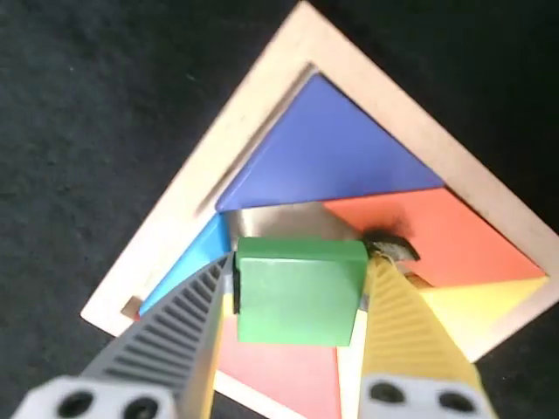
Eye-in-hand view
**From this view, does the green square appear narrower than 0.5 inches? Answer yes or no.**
No

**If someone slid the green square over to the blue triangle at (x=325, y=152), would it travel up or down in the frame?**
Up

